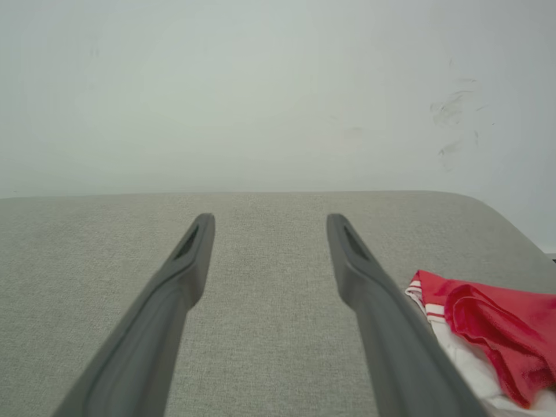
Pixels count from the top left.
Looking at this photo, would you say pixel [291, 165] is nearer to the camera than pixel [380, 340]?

Nope.

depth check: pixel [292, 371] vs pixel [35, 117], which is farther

pixel [35, 117]

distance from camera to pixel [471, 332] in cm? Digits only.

24.7

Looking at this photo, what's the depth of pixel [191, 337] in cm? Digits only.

26.6

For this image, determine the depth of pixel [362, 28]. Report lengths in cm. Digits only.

53.0

